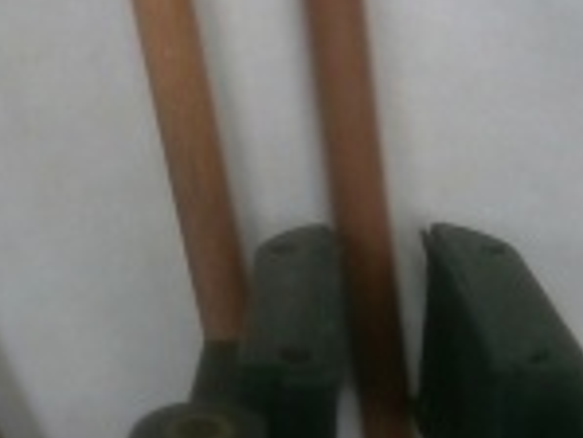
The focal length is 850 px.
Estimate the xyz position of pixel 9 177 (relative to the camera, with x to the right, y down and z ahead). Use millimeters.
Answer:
(-37, -5, 112)

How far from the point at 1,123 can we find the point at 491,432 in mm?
75

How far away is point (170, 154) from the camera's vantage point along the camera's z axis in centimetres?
11.0

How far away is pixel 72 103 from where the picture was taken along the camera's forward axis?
110mm

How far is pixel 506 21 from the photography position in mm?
107

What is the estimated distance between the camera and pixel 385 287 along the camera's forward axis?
94 millimetres

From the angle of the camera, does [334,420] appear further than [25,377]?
No

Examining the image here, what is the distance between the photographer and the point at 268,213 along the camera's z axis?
4.36 inches

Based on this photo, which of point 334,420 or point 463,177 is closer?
point 334,420

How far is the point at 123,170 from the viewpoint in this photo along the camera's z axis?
4.37 inches

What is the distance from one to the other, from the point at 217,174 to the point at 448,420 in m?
0.045

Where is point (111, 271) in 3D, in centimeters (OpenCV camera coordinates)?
(-2.4, 0.7, 11.2)

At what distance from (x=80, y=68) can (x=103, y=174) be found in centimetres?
1.4

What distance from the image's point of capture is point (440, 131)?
0.357 ft

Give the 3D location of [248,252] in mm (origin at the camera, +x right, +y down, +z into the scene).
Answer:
(-6, 4, 111)

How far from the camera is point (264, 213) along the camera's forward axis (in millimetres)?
111

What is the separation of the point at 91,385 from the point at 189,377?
0.52 inches

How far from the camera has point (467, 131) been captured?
0.357 feet

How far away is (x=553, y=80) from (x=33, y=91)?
6.7cm
